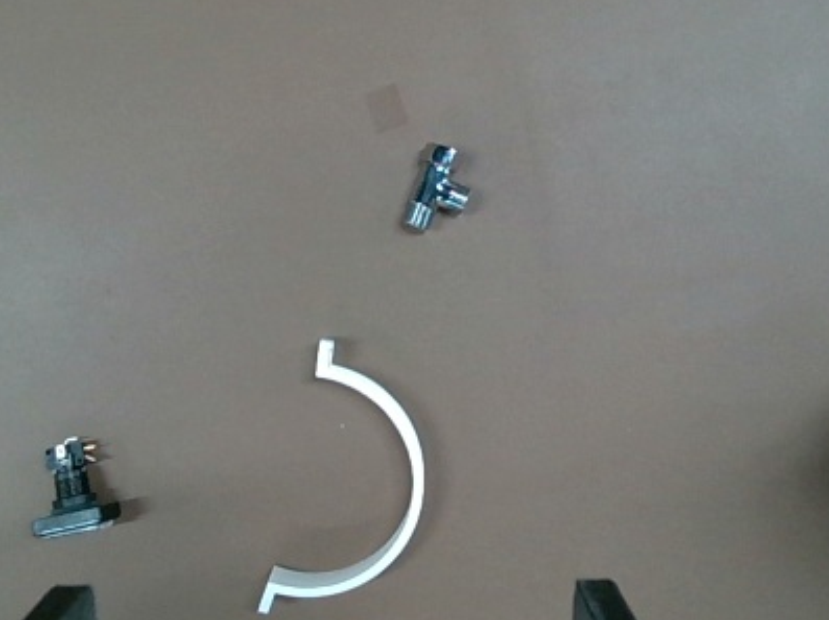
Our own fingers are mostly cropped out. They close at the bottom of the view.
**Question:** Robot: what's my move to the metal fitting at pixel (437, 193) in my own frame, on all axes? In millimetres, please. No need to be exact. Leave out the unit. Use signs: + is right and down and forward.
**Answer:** [+41, -97, +397]

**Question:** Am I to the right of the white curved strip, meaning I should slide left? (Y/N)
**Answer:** Y.

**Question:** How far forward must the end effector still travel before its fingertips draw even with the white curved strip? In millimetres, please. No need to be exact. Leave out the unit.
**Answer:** 388

